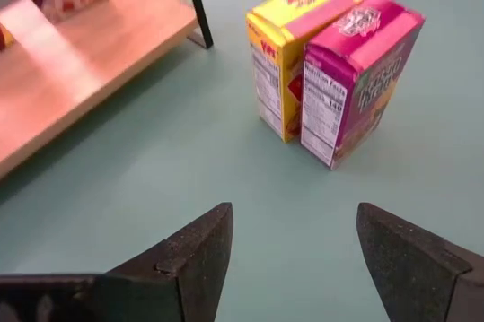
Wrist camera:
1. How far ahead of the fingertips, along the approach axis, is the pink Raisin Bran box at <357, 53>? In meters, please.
0.086 m.
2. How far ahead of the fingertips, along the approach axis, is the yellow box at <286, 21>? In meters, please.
0.111 m.
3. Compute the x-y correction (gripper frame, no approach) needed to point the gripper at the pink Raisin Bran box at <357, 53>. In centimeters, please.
4.2 cm right and 5.9 cm up.
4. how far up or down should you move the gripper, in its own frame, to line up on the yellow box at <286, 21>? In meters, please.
0.078 m up.
